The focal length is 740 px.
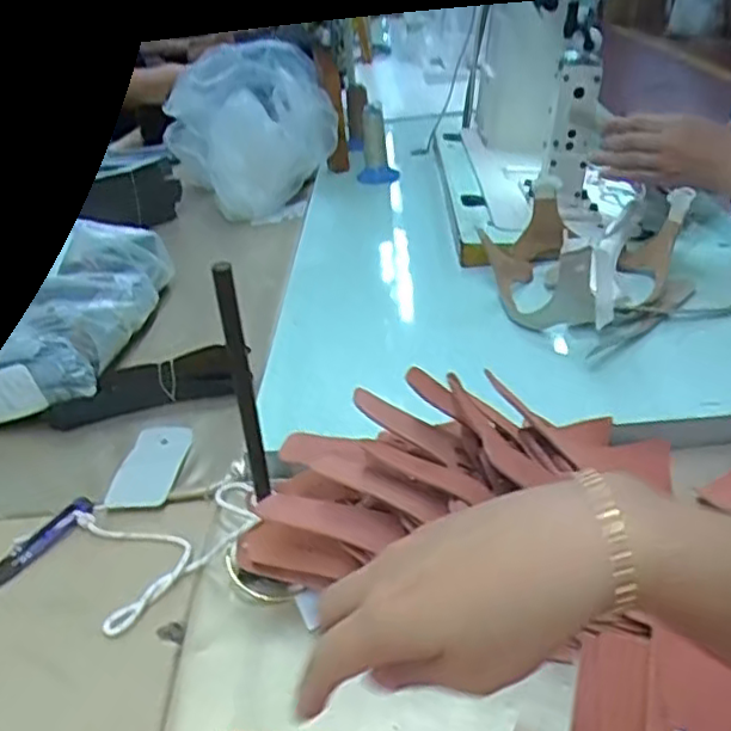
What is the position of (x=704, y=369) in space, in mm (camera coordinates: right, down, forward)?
(278, 3, 610)

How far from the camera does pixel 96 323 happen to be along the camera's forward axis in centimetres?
75.8

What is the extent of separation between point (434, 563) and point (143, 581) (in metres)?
0.322

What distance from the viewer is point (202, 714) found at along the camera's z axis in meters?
0.431

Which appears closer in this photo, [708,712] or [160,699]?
[708,712]

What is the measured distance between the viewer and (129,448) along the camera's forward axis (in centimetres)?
65.9

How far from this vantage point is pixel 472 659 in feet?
0.836

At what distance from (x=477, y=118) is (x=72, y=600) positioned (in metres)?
0.985

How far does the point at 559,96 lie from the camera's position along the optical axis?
86.6 centimetres

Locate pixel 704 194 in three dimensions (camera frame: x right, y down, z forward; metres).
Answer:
(0.368, -0.186, 0.806)

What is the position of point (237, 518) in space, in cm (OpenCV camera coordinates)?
(-9.6, 11.4, 55.4)

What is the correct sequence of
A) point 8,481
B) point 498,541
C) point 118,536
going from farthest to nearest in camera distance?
point 8,481 → point 118,536 → point 498,541

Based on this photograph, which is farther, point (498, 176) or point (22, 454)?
point (498, 176)

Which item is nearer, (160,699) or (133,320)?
(160,699)

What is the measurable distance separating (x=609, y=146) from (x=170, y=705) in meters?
0.719

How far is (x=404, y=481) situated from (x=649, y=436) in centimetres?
22.9

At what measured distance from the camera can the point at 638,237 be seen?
2.857 ft

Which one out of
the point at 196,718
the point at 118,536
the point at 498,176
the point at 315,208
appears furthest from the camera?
the point at 315,208

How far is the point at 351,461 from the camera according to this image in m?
0.469

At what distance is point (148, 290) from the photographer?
2.852ft

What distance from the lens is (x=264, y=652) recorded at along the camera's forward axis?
46.2cm

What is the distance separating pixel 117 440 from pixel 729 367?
1.750 feet

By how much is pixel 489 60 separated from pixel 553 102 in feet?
1.070
